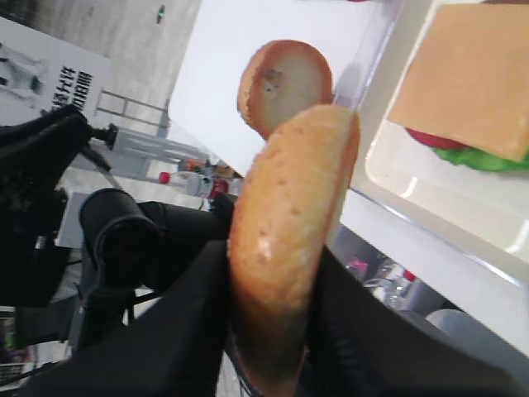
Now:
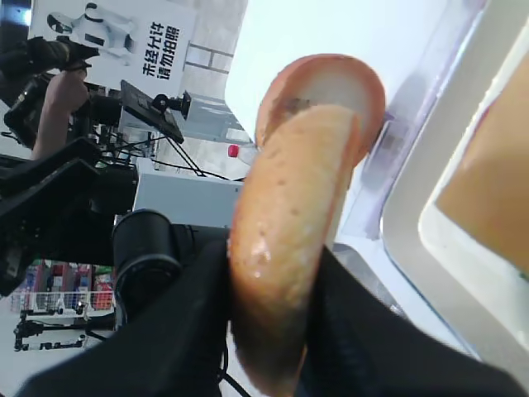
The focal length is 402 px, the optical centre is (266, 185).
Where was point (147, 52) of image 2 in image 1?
[56, 95]
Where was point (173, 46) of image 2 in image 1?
[85, 91]
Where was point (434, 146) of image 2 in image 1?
[373, 104]
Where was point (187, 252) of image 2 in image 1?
[159, 220]
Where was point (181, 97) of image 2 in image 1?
[107, 128]
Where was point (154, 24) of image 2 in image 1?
[65, 68]
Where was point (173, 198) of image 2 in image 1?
hidden
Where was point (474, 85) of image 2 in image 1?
[397, 60]
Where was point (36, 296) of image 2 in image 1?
out of view
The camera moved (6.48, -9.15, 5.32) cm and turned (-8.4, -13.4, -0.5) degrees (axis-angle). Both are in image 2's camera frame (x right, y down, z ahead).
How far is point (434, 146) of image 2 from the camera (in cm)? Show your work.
Match in image 1: (373, 104)
Lens distortion: small
With the camera's turn undone = (373, 104) rotated by (8.4, 13.4, 0.5) degrees = (491, 30)
Disparity in y = 30 − 146 = -116 px
Pixels from centre = 30 − 185 = -155 px
Depth = (focal length × move down − pixels from centre × move ahead) / disparity = (402 × (-9.15) − (-155) × 5.32) / (-116) = (-3678.3 − (-824.6)) / (-116) = -2853.7 / (-116) = 24.6 cm
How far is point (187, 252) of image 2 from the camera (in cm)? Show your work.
Match in image 1: (159, 220)
Lens distortion: small
With the camera's turn undone = (159, 220) rotated by (8.4, 13.4, 0.5) degrees = (256, 160)
Disparity in y = 160 − 252 = -92 px
Pixels from centre = 160 − 185 = -25 px
Depth = (focal length × move down − pixels from centre × move ahead) / disparity = (402 × (-9.15) − (-25) × 5.32) / (-92) = (-3678.3 − (-133)) / (-92) = -3545.3 / (-92) = 38.5 cm
